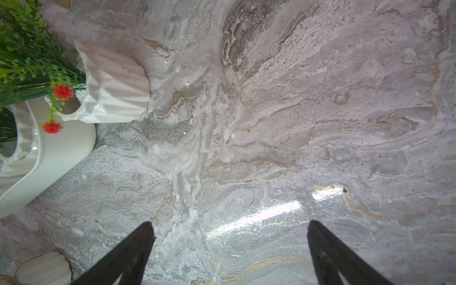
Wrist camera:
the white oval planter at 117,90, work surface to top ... 79 mm
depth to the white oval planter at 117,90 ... 189 mm
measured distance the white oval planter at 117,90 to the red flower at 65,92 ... 82 mm
